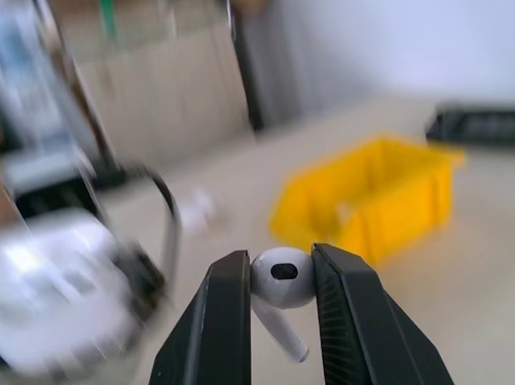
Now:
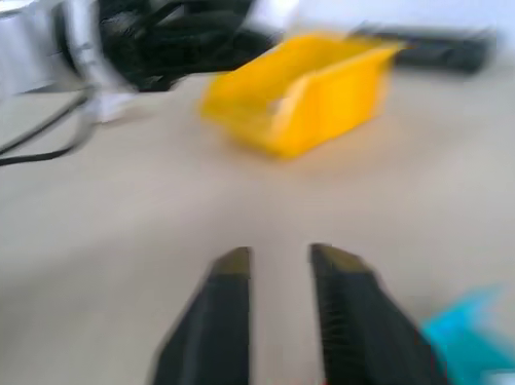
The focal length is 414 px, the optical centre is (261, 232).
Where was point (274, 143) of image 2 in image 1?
hidden
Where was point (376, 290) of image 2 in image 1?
on the gripper
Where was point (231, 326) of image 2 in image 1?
on the gripper
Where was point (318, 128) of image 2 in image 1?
[384, 246]
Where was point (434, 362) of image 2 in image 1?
on the gripper
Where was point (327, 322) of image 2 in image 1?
on the gripper
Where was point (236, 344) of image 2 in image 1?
on the gripper
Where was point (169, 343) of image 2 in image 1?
on the gripper
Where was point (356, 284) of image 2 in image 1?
on the gripper
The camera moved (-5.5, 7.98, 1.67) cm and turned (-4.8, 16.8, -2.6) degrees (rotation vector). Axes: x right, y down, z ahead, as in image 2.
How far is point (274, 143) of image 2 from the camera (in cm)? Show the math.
Same point in image 1: hidden, so can't triangulate
Depth ≈ 36.8 cm
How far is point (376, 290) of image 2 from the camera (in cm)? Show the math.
Same point in image 1: it moves with the camera, so can't triangulate
Depth ≈ 7.3 cm
